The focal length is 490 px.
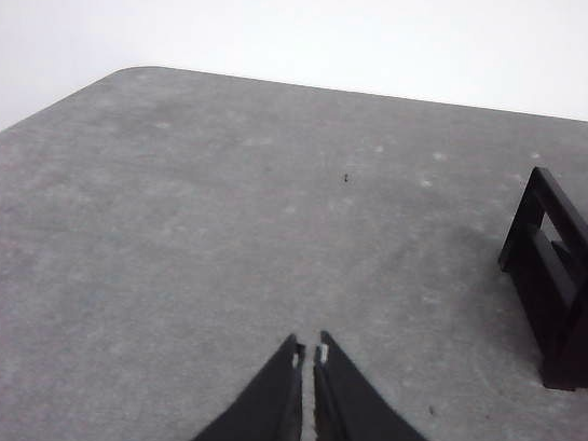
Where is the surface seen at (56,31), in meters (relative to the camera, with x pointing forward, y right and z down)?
(0.759, -0.357, -0.284)

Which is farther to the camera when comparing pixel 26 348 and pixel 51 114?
pixel 51 114

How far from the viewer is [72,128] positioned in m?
0.54

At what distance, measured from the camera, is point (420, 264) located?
361 millimetres

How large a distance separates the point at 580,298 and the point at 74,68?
2.552ft

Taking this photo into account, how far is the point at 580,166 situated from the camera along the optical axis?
0.54 m

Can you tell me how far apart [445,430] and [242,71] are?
24.18 inches

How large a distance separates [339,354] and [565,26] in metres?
0.67

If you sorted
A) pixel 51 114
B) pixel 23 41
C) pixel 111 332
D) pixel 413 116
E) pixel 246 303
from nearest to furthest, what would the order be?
pixel 111 332 → pixel 246 303 → pixel 51 114 → pixel 413 116 → pixel 23 41

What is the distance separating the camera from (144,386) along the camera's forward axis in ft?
0.84

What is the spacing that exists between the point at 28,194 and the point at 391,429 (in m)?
0.42

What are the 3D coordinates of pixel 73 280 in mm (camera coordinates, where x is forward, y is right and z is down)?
(325, -144, 40)

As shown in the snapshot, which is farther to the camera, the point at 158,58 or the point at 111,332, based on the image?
the point at 158,58

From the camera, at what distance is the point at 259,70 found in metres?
0.73

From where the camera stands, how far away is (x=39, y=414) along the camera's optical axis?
0.24 metres

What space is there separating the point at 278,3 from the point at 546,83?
1.243ft

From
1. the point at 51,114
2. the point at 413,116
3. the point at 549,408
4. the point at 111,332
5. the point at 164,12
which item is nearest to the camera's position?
the point at 549,408

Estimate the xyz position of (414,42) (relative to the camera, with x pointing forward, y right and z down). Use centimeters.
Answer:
(66.9, 16.4, -24.2)

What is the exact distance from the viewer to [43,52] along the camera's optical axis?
77.9cm

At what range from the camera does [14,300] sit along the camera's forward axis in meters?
0.31

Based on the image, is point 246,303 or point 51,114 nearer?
point 246,303

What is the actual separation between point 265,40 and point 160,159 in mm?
308

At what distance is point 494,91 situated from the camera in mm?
678
